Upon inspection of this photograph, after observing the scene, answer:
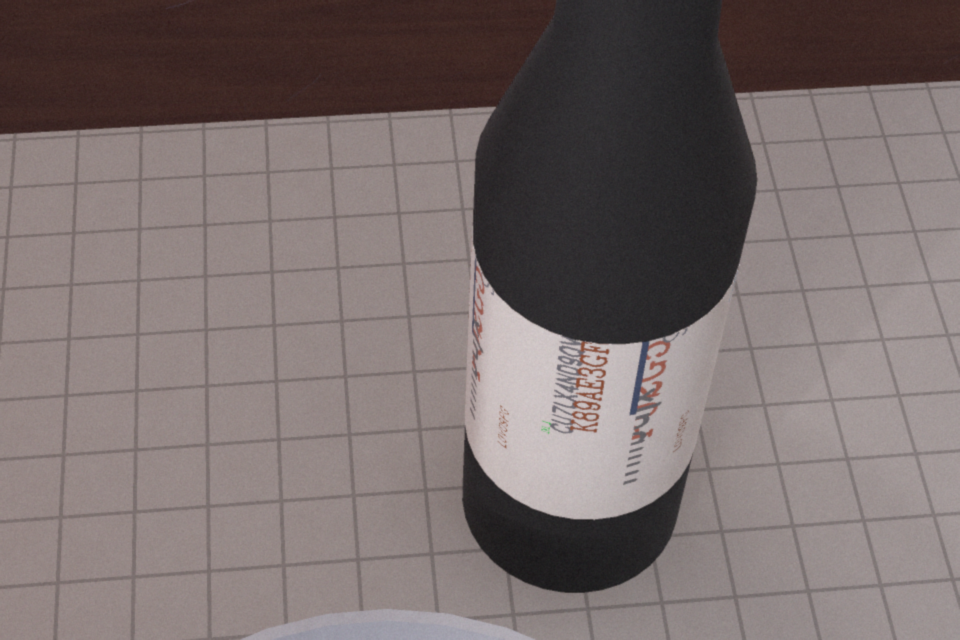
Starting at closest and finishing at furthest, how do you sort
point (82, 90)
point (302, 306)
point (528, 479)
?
point (528, 479)
point (302, 306)
point (82, 90)

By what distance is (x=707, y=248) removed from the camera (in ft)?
1.152

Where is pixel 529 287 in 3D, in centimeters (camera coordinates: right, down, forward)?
(1.0, -0.7, 36.1)

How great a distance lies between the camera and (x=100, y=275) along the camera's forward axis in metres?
0.518

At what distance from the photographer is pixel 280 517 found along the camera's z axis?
47.1 centimetres

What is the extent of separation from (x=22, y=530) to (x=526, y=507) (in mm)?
140

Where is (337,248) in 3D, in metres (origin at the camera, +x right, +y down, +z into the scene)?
(-0.043, -0.022, 0.527)

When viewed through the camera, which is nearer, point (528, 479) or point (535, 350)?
point (535, 350)

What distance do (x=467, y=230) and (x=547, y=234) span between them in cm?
18.6

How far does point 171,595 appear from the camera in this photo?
45.6cm

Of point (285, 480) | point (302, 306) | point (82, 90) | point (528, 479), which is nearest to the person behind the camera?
point (528, 479)

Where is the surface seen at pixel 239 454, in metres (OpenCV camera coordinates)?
(-0.067, 0.038, 0.483)

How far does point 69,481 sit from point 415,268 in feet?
0.396

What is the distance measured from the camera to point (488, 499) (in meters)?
0.443

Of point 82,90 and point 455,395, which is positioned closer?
point 455,395

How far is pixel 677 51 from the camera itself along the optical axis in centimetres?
31.9

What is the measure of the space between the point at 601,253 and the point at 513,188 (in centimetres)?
2.2

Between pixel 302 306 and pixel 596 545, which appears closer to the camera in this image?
pixel 596 545

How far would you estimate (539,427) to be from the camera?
1.310ft

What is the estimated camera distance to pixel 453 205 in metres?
0.538

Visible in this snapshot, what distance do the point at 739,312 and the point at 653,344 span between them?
15.3cm

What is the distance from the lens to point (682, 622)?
45.6 centimetres

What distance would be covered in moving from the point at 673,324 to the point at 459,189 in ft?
0.613
